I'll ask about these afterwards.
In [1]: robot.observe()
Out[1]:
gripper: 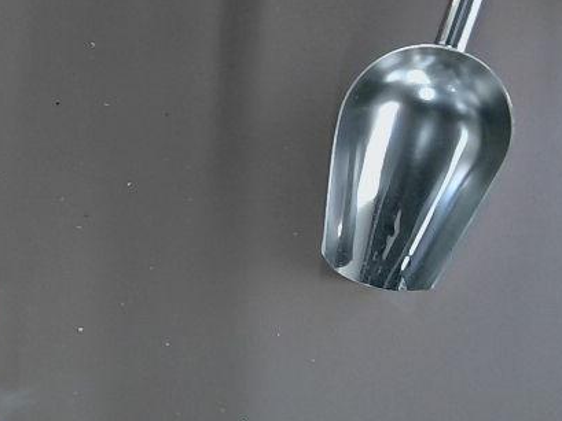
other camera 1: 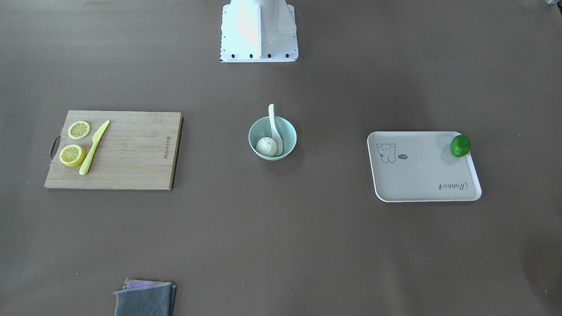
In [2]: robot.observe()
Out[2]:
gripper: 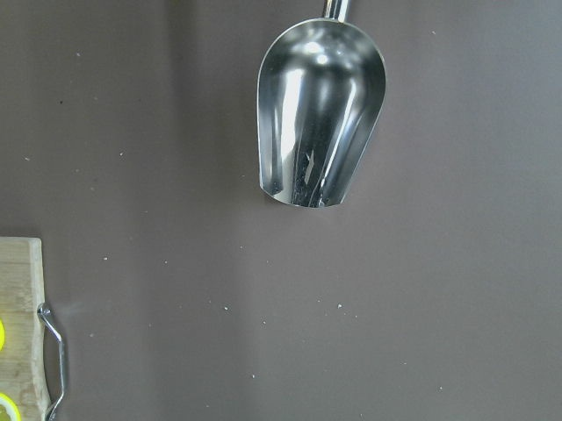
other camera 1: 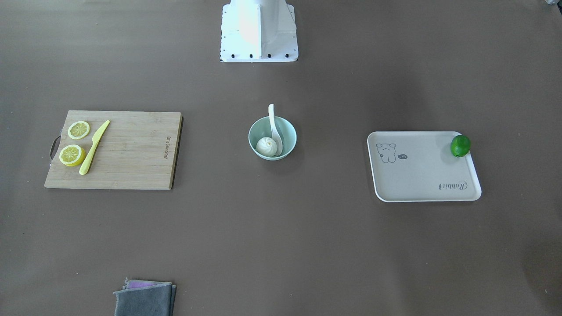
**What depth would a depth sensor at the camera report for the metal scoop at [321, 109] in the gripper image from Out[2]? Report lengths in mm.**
It's 322 mm away.

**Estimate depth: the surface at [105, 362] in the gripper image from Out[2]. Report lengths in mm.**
About 381 mm.

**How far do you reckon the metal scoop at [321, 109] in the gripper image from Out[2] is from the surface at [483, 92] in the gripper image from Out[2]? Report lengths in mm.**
It comes to 140 mm.

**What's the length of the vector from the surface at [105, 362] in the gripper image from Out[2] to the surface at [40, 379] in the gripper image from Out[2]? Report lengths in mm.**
Roughly 59 mm.

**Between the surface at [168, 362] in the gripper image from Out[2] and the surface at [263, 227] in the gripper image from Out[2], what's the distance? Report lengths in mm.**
About 155 mm, straight-line.

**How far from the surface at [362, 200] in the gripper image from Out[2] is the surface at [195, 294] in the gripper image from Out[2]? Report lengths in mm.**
About 172 mm.

